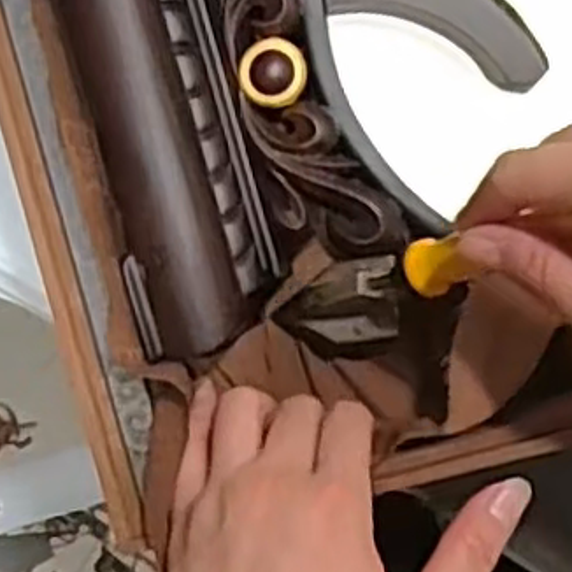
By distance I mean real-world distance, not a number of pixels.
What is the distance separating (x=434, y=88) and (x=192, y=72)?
115mm

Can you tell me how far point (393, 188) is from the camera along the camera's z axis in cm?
46.9

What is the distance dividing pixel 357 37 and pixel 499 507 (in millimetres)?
225

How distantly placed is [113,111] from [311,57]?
8.9 cm

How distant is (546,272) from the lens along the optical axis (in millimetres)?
339

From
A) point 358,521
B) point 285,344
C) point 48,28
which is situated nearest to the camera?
point 358,521

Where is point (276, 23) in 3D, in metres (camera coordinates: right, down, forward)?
(-0.004, -0.112, 0.459)

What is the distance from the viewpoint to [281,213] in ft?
1.540

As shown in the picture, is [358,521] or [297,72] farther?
[297,72]

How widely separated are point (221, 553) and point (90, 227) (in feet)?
0.459

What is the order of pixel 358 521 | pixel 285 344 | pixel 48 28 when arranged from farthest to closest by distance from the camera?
pixel 285 344
pixel 48 28
pixel 358 521

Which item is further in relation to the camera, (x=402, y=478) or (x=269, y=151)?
(x=269, y=151)

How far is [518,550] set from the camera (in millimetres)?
549

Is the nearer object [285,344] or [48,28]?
[48,28]

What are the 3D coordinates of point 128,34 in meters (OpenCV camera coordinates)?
(-0.065, -0.104, 0.442)

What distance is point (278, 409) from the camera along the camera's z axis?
43.2cm

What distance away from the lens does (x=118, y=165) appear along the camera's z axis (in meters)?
0.446

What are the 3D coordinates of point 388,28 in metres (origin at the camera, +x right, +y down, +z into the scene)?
(0.047, -0.117, 0.491)

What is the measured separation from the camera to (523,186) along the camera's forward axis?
33.3 centimetres

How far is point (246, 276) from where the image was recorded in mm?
454

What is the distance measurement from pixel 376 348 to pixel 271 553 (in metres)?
0.116

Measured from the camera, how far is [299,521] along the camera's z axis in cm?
37.9

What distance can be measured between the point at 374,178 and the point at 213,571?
184 millimetres
